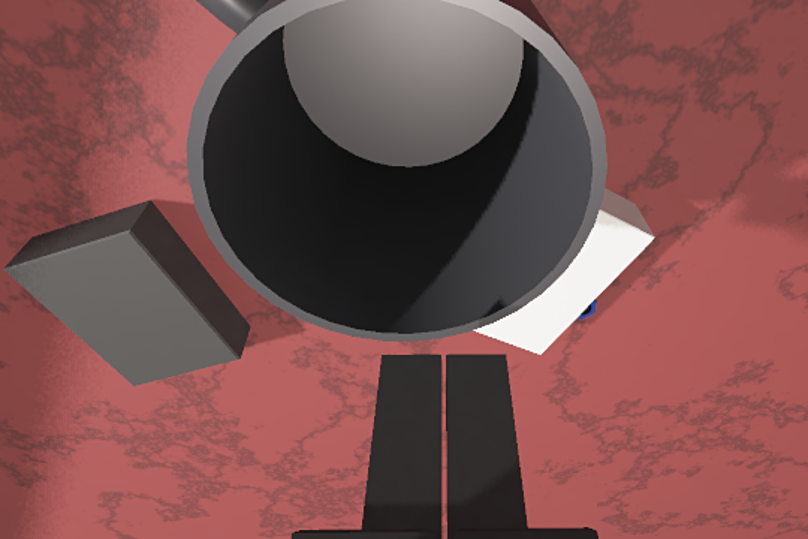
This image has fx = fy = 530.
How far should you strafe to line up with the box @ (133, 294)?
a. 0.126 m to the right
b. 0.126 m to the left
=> b. 0.126 m to the left
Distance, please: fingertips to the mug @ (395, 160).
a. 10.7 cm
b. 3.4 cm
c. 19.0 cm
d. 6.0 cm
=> a. 10.7 cm
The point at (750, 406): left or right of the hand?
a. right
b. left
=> a. right
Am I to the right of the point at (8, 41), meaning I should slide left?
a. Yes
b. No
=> a. Yes
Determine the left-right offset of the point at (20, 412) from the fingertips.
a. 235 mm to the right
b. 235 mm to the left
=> b. 235 mm to the left
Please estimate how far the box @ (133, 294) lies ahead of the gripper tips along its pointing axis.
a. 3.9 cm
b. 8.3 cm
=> b. 8.3 cm
